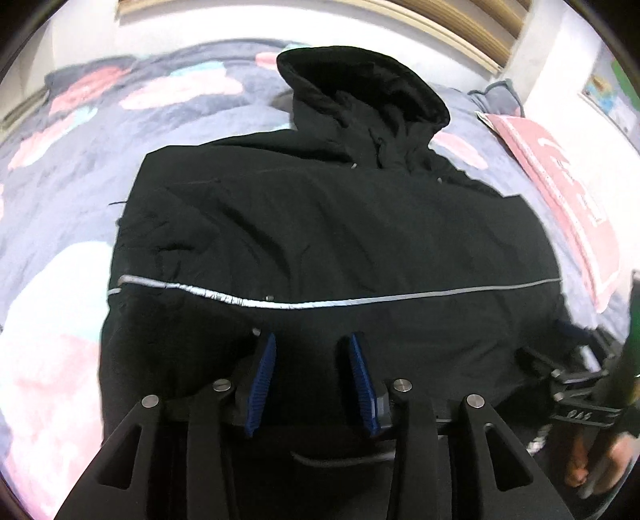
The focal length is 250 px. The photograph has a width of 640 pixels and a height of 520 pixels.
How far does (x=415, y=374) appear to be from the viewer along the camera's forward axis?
0.12 metres

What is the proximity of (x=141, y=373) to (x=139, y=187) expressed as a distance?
0.12 meters

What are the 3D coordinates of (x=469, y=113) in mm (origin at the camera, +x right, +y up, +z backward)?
(519, 542, -581)

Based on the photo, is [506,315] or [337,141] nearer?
[506,315]

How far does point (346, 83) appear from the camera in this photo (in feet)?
0.98

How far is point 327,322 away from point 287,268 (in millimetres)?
36

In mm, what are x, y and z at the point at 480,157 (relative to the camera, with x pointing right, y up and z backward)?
(364, 256, -412)

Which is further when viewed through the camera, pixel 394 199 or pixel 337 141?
pixel 337 141

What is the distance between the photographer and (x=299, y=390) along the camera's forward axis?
10.7 cm

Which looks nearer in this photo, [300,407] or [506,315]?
[300,407]

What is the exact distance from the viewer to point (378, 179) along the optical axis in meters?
0.17

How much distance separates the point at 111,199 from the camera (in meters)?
0.16

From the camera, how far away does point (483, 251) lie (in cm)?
17.4

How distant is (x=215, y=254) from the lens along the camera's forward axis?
132mm

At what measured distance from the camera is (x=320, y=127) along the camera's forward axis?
0.746 feet

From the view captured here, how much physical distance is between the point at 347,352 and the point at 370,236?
0.07 m

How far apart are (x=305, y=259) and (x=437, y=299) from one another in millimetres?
89

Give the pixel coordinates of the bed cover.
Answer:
(60,168)
